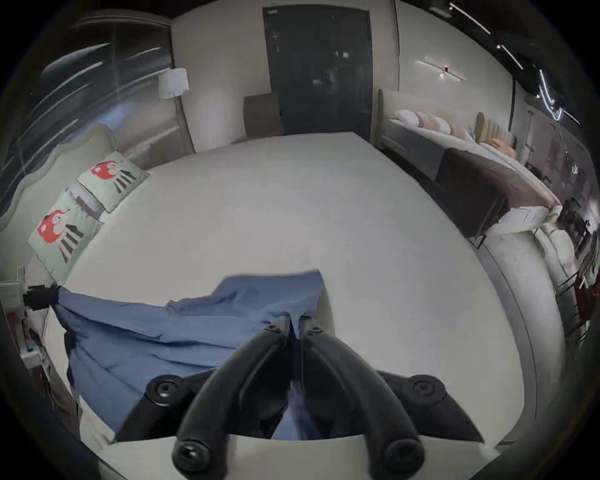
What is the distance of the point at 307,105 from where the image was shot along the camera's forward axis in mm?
2062

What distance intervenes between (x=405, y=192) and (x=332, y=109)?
2420 mm

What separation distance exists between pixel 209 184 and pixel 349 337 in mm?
652

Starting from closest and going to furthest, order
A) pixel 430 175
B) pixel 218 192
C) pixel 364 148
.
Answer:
1. pixel 218 192
2. pixel 364 148
3. pixel 430 175

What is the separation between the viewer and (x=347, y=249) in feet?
1.091

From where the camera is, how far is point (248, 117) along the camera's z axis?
145.5 centimetres

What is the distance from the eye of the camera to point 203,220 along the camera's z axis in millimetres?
432

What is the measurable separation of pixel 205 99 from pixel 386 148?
8.967 feet

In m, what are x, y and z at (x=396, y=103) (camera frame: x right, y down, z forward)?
(1.358, -1.938, 1.771)

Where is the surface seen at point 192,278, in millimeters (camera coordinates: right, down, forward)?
(-210, 74, 303)

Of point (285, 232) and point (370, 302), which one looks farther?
point (285, 232)

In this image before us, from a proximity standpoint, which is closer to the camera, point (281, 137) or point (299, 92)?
point (281, 137)

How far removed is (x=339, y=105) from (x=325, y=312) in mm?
2813

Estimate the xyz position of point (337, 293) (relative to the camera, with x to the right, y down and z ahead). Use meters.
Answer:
(0.060, 0.083, 0.270)

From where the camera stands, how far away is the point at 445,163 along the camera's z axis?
1091 mm

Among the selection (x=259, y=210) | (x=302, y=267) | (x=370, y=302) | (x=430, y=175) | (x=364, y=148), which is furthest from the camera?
(x=430, y=175)

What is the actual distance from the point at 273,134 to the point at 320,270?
167.6cm

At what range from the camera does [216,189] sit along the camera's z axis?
54.8 centimetres

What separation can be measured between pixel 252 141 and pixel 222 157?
0.943 feet

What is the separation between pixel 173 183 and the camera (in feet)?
2.223

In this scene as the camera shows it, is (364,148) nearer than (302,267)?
No

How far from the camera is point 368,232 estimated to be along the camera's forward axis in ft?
1.181

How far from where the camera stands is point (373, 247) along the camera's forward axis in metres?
0.330
